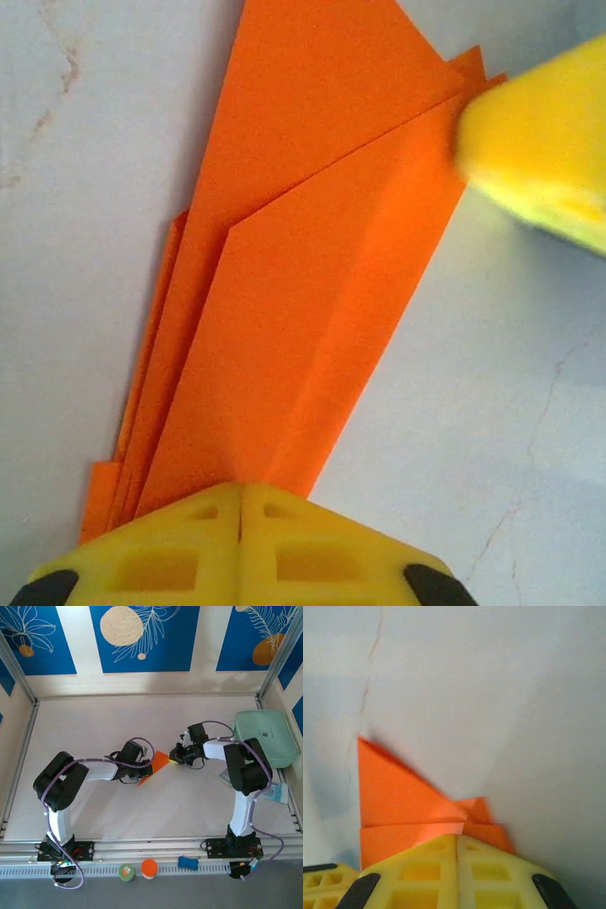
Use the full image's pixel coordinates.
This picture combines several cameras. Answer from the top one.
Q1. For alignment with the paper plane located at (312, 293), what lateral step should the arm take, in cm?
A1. Around 1.4 cm to the right.

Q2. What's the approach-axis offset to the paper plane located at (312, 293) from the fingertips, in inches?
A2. Roughly 1.0 in.

